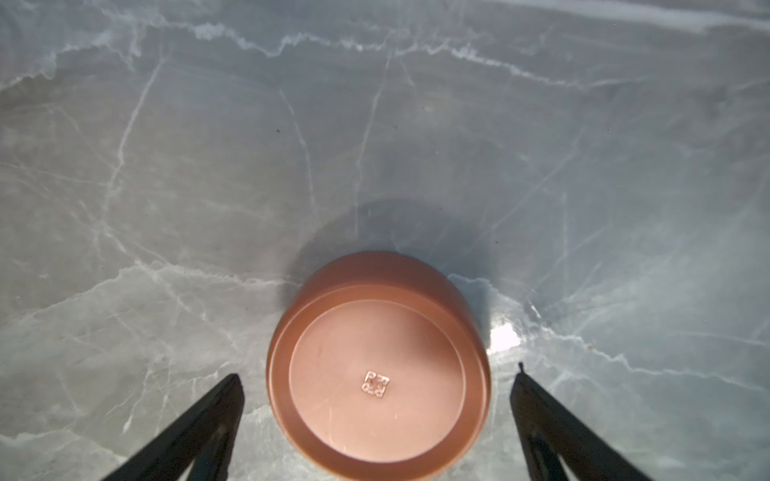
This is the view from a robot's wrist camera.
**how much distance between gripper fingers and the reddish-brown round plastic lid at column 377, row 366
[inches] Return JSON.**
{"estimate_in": 0.3}

